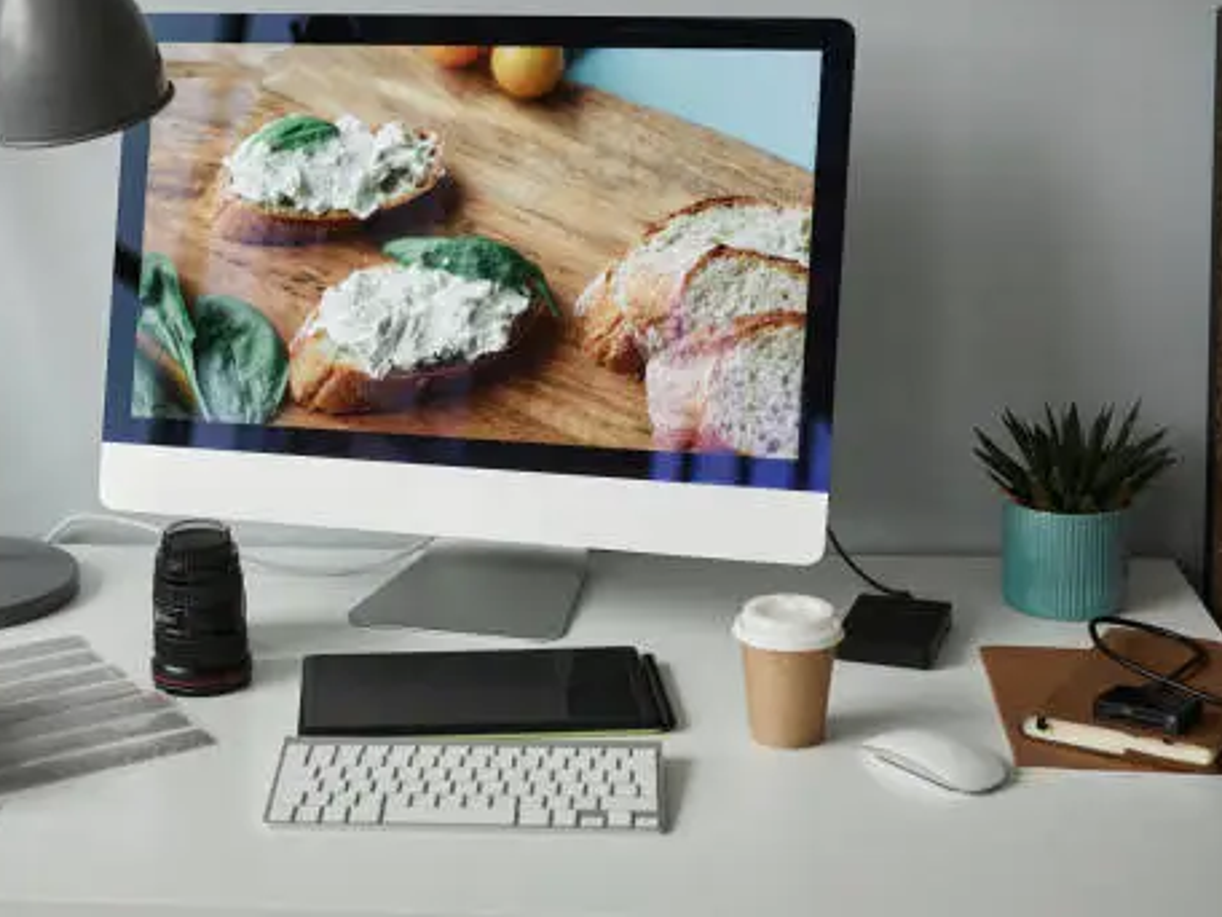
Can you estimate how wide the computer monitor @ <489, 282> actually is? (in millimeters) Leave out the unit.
592
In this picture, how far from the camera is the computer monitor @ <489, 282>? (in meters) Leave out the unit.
2.309
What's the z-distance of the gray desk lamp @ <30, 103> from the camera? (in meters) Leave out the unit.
2.147
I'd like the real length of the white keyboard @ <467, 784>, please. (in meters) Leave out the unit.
0.279
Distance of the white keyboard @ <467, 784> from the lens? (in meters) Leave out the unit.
2.034
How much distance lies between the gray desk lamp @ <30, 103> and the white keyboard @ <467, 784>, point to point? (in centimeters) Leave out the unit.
61.3
